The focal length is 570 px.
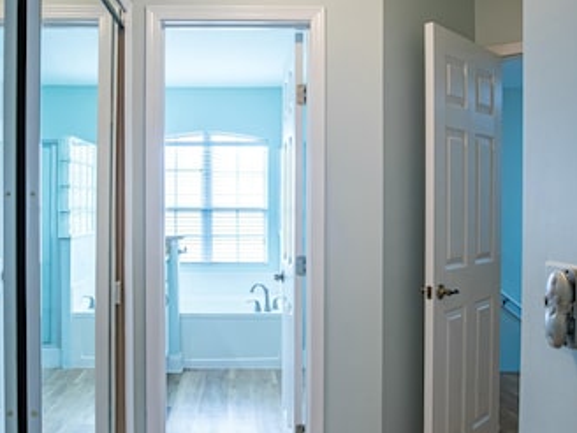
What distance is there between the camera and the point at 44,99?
1.39 metres

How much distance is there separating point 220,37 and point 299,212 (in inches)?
82.1

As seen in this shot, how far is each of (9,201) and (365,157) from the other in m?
1.52

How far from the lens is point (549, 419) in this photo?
2.69ft

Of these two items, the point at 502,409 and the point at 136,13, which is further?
the point at 502,409

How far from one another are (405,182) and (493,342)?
3.30 ft

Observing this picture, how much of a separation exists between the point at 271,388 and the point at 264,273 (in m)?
1.70

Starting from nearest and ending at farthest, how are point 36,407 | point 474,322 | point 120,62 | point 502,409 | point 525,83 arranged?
point 525,83
point 36,407
point 120,62
point 474,322
point 502,409

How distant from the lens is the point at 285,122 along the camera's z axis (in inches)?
118

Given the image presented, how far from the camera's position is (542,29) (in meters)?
0.87

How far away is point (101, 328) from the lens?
1.95 meters

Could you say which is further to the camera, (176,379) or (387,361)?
(176,379)

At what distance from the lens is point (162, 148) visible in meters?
2.33

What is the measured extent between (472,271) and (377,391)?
750 millimetres

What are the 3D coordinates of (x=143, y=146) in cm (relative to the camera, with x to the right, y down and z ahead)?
(-59, -28, 229)

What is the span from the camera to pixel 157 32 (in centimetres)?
233

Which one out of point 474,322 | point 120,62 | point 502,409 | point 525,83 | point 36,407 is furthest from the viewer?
point 502,409

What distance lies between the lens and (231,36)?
157 inches

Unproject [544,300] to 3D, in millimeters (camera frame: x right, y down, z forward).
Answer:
(358, 119, 811)

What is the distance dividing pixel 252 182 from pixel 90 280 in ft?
12.6

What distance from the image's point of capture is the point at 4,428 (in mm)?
1136

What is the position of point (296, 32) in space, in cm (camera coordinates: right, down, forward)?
(3, -78, 249)

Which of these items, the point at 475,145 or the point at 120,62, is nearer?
the point at 120,62
